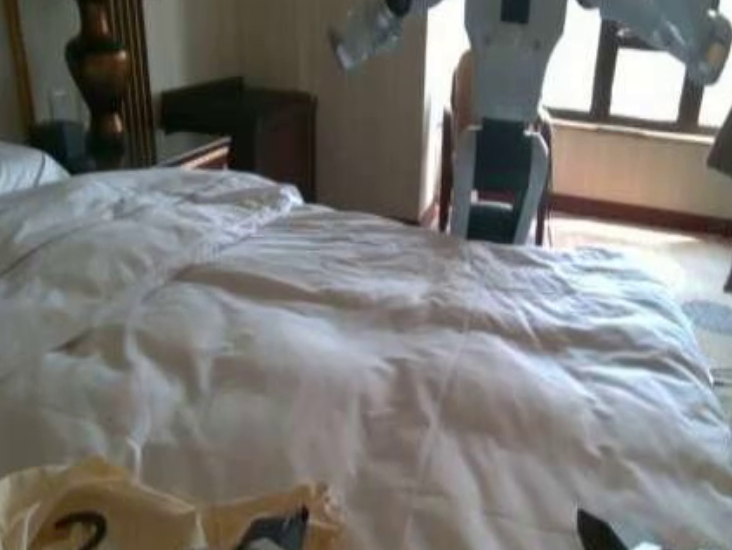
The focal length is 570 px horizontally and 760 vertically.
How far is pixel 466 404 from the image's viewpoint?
819 mm

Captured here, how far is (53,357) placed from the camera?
909 millimetres

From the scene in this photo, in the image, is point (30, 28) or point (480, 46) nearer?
point (480, 46)

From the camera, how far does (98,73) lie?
7.153ft

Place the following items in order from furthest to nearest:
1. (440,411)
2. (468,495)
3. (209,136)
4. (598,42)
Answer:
1. (598,42)
2. (209,136)
3. (440,411)
4. (468,495)

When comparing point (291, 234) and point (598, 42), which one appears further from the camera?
point (598, 42)

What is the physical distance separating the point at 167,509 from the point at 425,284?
0.72 m

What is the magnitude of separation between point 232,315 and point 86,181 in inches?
24.80

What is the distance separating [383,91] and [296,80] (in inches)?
20.77

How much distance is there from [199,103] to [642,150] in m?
2.85

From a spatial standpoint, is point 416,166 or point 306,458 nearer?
point 306,458

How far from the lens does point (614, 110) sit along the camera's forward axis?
4115 mm

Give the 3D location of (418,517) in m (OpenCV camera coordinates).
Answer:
(0.061, 0.209, 0.629)

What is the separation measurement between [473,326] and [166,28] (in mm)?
2447

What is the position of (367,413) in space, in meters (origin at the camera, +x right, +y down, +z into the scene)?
(0.004, 0.149, 0.803)

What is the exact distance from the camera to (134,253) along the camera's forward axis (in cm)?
116.5

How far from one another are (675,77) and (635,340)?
3.61 meters

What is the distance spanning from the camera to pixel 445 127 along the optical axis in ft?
11.00

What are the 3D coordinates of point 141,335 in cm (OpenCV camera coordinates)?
(-37.1, 7.7, 96.7)

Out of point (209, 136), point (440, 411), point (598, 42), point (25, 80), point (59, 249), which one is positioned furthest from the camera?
point (598, 42)

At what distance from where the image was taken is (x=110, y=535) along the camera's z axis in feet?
2.01

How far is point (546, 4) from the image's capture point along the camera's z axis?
155.8 centimetres

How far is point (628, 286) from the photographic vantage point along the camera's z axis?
1.22 meters
